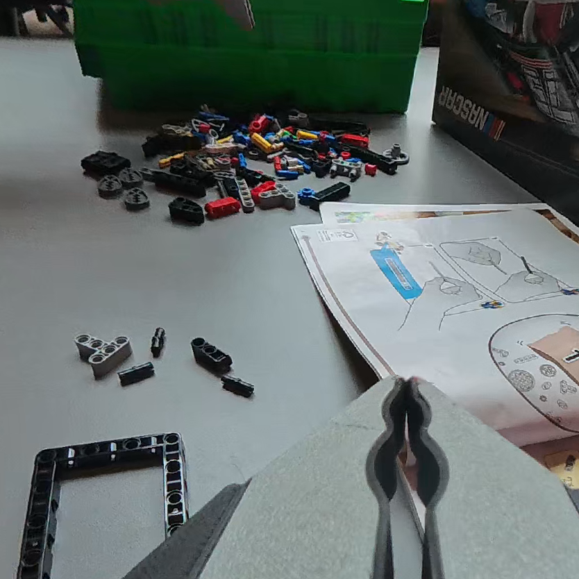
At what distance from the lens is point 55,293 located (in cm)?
35.5

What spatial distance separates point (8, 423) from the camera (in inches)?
10.65

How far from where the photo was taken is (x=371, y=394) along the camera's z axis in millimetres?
122

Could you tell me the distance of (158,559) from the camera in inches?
3.13

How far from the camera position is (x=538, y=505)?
0.260ft

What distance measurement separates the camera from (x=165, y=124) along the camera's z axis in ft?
1.766
